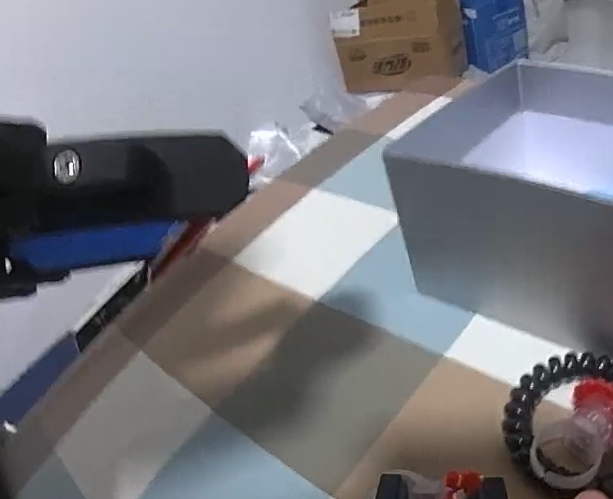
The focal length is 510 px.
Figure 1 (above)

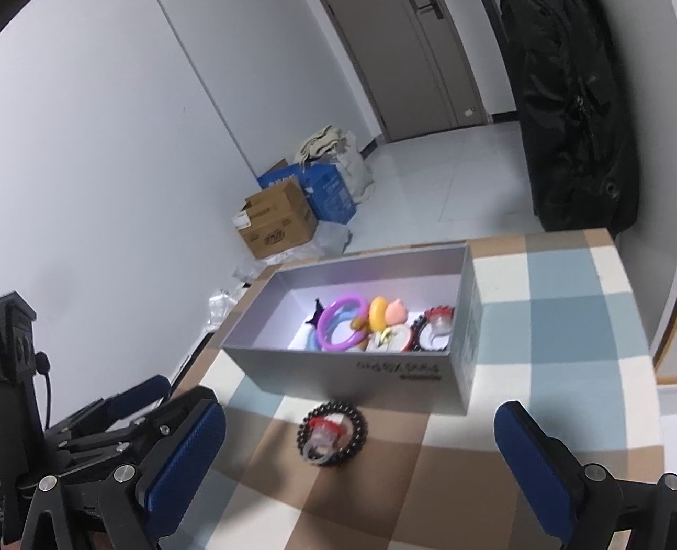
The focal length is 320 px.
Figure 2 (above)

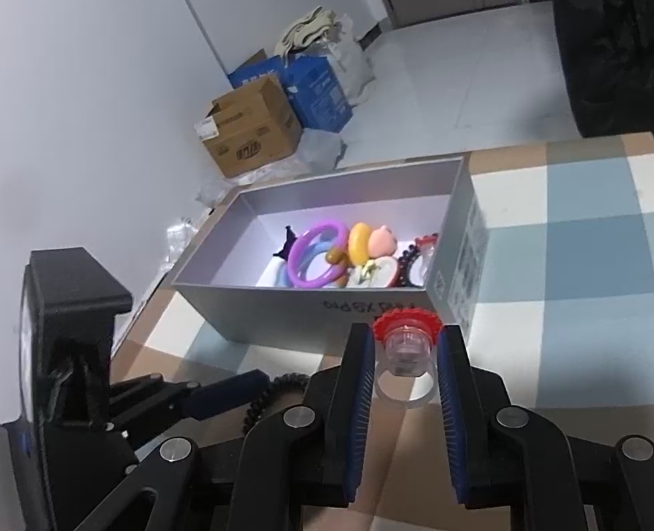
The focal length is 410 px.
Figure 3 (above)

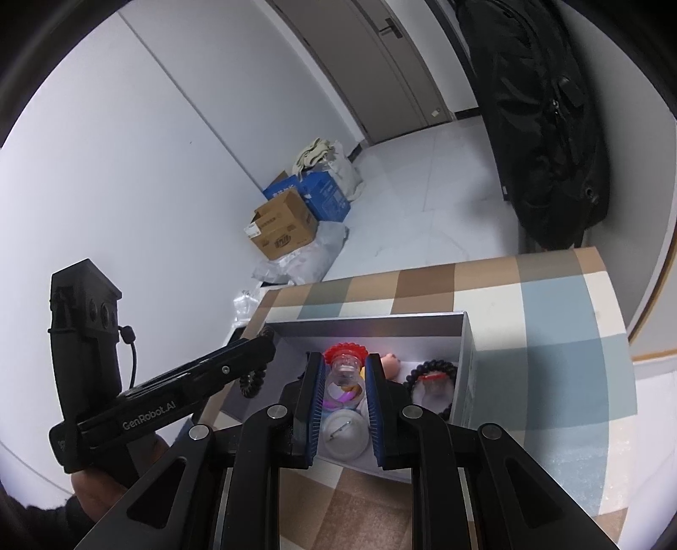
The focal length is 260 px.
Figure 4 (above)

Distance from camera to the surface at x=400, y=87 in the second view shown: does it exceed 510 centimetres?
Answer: No.
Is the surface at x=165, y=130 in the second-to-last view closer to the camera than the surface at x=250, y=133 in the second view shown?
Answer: Yes.
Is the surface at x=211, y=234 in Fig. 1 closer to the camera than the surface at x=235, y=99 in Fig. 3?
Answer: Yes.
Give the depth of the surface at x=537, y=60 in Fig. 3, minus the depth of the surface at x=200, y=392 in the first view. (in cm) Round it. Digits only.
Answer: 107
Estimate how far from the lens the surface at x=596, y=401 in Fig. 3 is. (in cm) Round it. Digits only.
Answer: 15
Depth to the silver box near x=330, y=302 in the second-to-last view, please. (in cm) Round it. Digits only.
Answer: 20
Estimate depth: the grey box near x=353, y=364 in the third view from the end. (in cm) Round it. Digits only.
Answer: 18
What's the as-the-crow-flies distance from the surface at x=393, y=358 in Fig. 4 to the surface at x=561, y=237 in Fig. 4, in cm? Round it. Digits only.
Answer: 34
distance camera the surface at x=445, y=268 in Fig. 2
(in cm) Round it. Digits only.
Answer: 23
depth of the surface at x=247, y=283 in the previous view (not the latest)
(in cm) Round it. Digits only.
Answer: 32
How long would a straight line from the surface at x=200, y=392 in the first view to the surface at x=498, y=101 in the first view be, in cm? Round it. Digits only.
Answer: 17
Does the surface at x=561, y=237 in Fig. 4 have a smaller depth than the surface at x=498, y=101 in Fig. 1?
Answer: No.
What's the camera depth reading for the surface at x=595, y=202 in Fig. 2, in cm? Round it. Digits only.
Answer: 31
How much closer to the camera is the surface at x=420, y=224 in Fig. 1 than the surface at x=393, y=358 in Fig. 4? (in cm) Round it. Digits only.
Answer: 3
